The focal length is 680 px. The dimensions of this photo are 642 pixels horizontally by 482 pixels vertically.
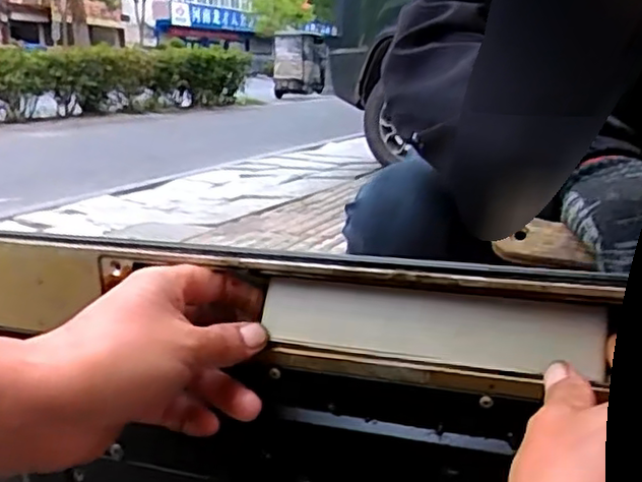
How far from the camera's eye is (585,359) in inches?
11.35

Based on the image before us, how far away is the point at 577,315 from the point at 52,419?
222mm

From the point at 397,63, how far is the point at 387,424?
37.8 centimetres

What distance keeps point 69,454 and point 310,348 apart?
0.385ft

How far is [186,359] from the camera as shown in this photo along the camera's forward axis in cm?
28.7

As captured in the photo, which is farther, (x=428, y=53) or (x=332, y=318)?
(x=428, y=53)

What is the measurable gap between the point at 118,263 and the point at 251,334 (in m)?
0.085

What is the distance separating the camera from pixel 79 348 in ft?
0.858

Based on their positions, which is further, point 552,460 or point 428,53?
point 428,53

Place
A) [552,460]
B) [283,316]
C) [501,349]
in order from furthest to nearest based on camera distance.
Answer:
[283,316] > [501,349] > [552,460]

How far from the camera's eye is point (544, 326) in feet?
0.993

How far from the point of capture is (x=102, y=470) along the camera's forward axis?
397 mm

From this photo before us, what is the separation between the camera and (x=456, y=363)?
0.308m

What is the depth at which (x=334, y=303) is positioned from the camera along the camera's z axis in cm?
33.9

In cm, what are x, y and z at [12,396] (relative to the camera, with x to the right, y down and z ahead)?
(-11.3, 5.7, 24.8)

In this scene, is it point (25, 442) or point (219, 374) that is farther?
point (219, 374)

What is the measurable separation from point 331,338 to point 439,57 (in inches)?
13.16

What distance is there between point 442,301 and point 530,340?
4.5 centimetres

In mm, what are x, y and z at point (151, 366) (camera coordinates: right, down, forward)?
(-68, 51, 273)

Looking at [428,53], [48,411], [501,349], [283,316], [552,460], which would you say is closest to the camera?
[552,460]

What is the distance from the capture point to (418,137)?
0.573 metres

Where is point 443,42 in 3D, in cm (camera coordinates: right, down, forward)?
(10.6, -17.2, 58.6)

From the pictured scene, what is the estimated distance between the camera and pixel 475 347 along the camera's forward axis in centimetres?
30.8
